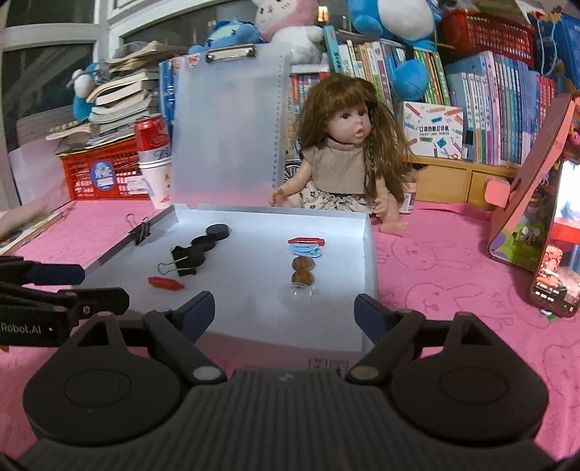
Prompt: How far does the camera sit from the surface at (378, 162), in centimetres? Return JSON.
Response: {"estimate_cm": 37.1}

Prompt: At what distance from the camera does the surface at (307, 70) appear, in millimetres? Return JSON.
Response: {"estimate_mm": 413}

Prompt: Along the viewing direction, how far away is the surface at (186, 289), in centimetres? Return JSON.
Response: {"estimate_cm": 26.6}

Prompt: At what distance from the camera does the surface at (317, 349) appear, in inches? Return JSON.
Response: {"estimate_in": 6.3}

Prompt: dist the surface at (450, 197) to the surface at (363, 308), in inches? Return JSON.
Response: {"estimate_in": 16.4}

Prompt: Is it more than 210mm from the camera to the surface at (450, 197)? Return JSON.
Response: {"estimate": true}

